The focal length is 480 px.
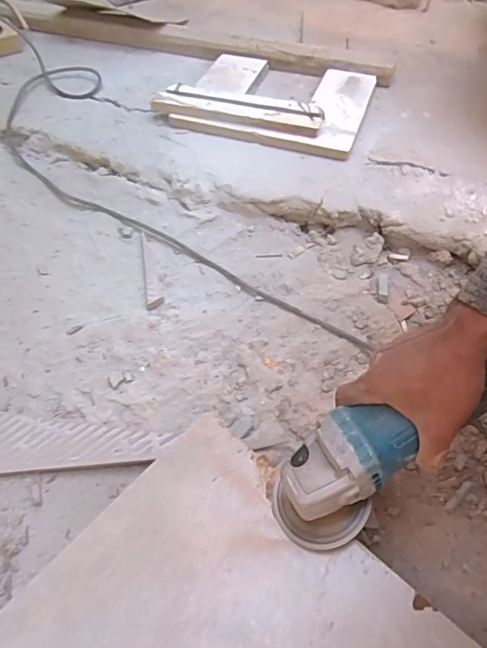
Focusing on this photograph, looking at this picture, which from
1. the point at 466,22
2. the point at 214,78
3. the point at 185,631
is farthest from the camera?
the point at 466,22

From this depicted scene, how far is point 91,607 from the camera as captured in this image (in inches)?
16.37

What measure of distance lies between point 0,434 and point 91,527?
20.9 cm

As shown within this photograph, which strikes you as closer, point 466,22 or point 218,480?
point 218,480

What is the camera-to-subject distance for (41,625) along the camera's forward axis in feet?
1.36

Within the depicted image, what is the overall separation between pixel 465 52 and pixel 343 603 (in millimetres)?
1091

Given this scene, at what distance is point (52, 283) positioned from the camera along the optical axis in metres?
0.71

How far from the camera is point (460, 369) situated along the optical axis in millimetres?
347

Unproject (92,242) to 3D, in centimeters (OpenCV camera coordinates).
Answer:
(-22.7, -12.6, 74.6)

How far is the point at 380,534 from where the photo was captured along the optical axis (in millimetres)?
508

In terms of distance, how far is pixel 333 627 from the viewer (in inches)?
15.44

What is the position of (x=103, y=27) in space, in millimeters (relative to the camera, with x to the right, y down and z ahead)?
(-303, -652, 1044)

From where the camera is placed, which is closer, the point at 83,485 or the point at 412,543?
the point at 412,543

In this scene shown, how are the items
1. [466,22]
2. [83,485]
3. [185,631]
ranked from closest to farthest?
1. [185,631]
2. [83,485]
3. [466,22]

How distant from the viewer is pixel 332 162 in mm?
761

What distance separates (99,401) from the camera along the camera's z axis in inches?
24.28

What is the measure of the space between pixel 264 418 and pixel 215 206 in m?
0.35

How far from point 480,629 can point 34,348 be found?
597 mm

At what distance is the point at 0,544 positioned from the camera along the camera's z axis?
53.6 cm

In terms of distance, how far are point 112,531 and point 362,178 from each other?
0.60m

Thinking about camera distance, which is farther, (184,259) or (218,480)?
(184,259)

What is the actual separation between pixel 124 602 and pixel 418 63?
3.464ft

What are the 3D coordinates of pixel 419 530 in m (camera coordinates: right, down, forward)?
(0.188, 0.218, 0.509)
